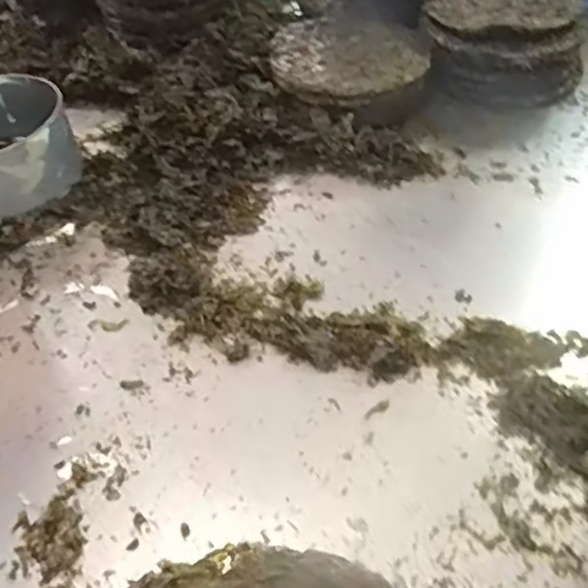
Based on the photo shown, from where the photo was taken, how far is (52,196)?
2.459ft

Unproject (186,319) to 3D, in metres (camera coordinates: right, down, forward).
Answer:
(-0.103, 0.024, 0.622)

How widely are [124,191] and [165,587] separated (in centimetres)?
58.5

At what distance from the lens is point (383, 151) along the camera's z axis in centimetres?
78.0

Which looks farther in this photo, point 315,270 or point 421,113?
point 421,113

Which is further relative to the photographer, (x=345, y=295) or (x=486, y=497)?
(x=345, y=295)

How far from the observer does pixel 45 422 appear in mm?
559

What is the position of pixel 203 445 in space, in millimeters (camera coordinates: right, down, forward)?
(-74, 124, 537)

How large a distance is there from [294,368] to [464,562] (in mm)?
209

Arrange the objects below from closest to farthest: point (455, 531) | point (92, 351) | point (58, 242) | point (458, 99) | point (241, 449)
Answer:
point (455, 531) < point (241, 449) < point (92, 351) < point (58, 242) < point (458, 99)

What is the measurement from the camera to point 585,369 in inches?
22.65

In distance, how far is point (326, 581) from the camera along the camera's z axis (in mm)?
247

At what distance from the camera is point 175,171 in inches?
29.99

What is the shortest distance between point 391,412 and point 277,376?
0.104m

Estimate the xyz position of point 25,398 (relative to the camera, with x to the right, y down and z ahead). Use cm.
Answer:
(-23.6, 9.2, 57.3)

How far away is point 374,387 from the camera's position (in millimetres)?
569

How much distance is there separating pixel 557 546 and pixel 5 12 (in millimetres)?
1069

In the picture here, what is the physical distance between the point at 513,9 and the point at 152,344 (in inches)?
24.69

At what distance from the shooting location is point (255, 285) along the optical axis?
0.656 meters

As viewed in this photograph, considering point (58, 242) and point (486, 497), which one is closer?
point (486, 497)

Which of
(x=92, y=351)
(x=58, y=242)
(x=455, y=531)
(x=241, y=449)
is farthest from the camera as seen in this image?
(x=58, y=242)

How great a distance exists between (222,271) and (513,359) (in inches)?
11.51

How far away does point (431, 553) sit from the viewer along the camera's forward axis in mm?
471
